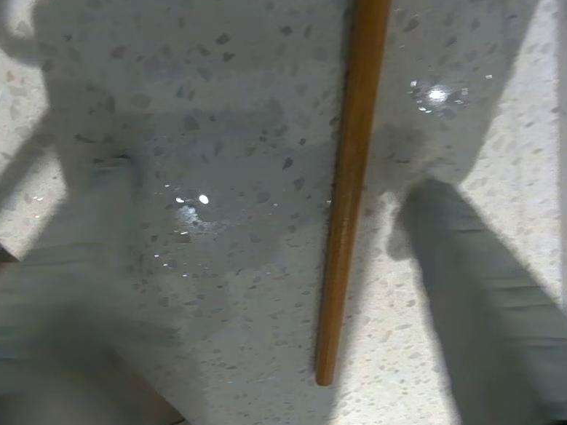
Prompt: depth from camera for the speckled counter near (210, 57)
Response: 10.7 centimeters

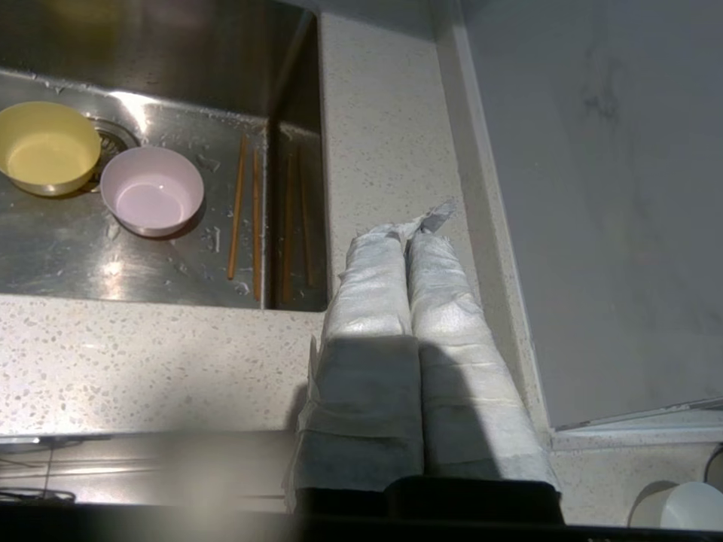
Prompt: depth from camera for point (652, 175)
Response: 34.8 centimeters

